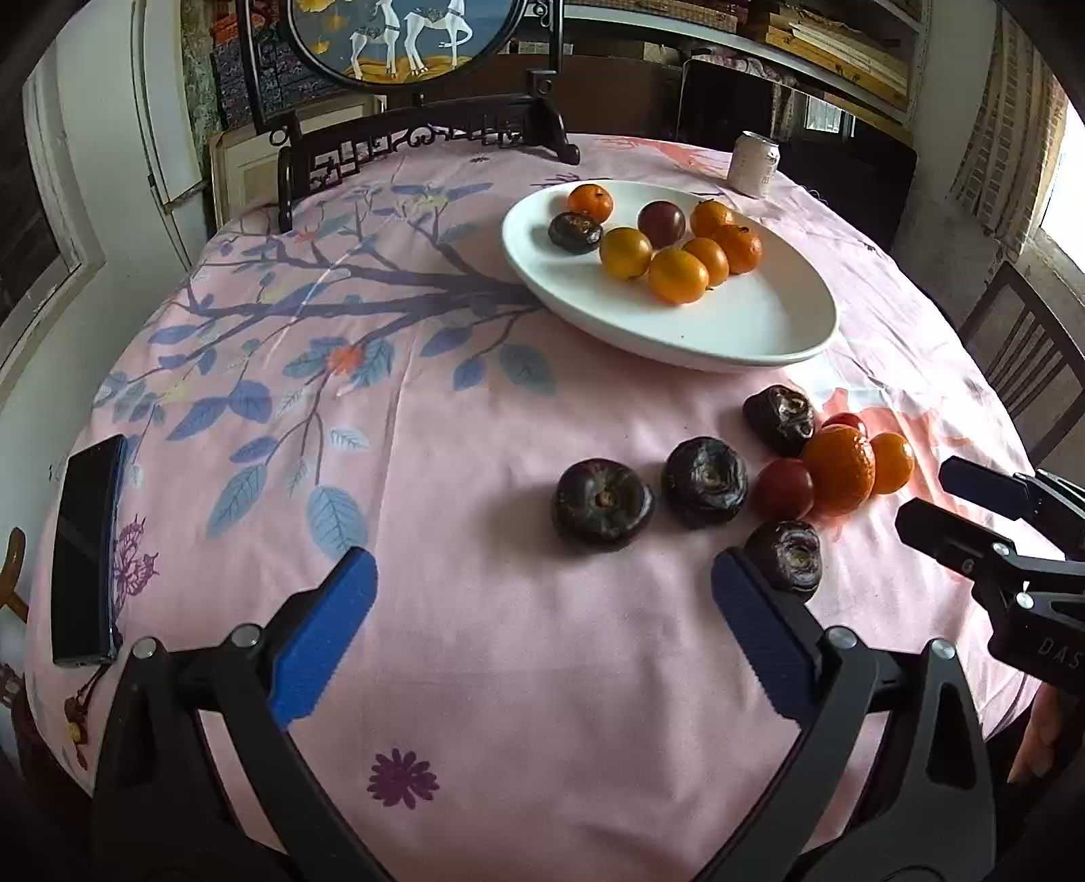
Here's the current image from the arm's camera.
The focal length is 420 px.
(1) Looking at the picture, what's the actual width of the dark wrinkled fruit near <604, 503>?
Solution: 0.040 m
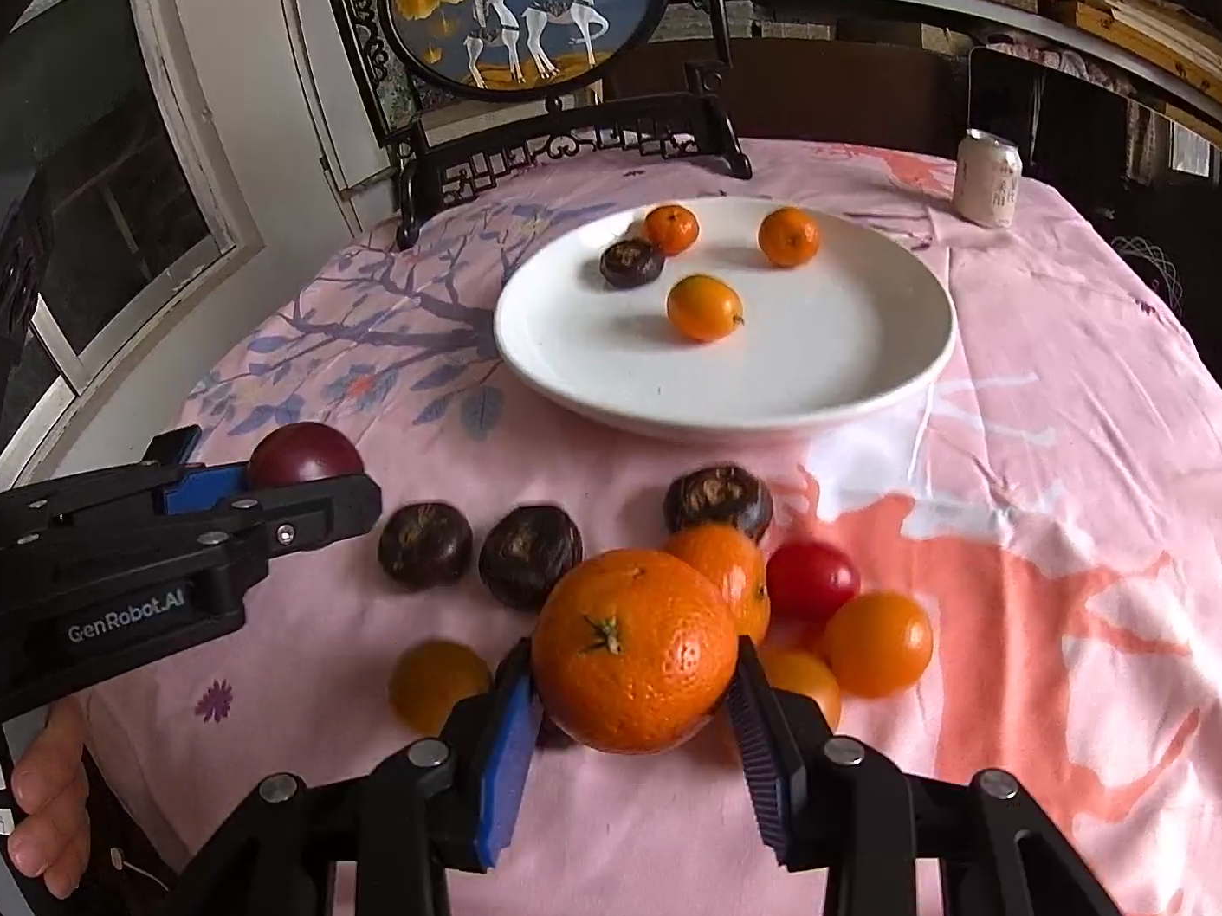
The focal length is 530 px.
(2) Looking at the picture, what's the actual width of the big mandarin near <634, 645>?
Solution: 0.039 m
